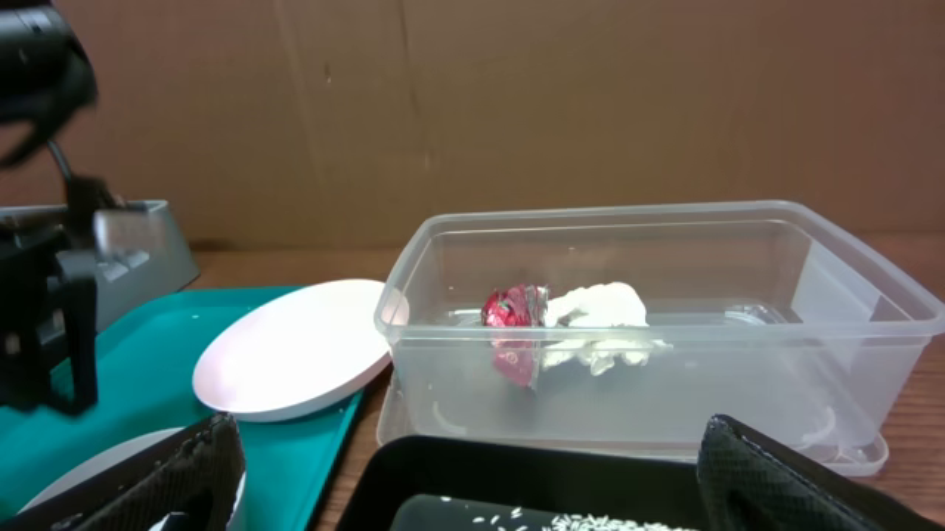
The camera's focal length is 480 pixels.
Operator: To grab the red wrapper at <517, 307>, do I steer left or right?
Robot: Right, no doubt.
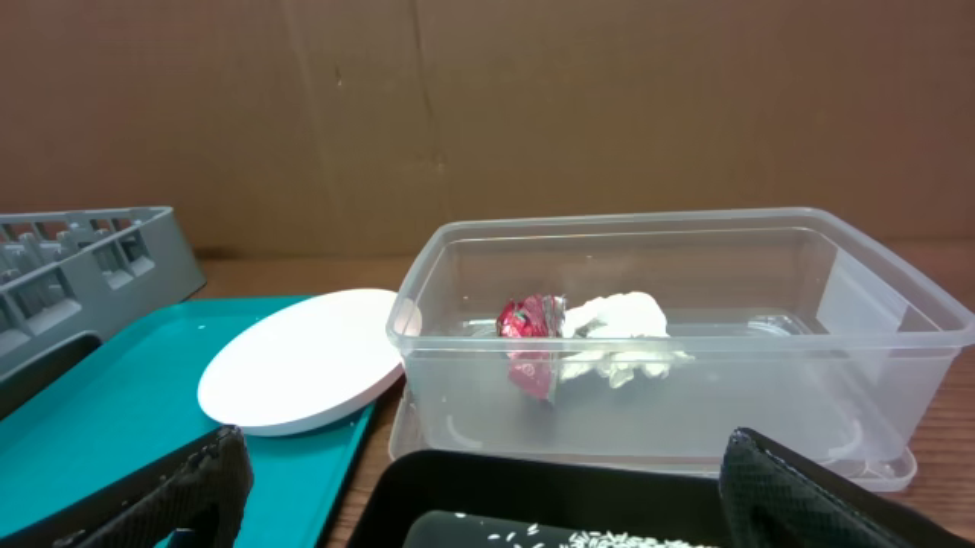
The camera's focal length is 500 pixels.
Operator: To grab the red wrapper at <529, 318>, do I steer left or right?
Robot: Right, no doubt.
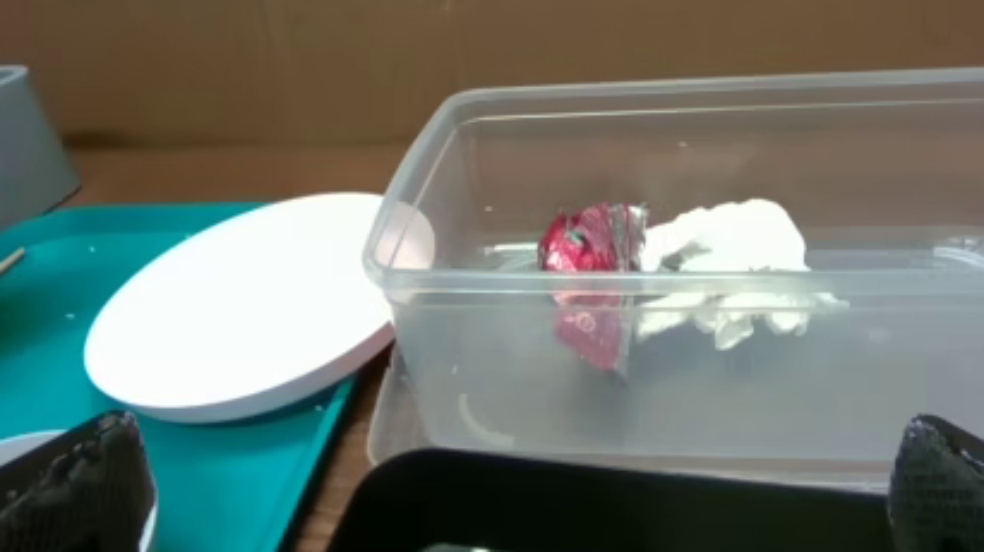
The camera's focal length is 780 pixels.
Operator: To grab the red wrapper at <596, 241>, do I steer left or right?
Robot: Right, no doubt.
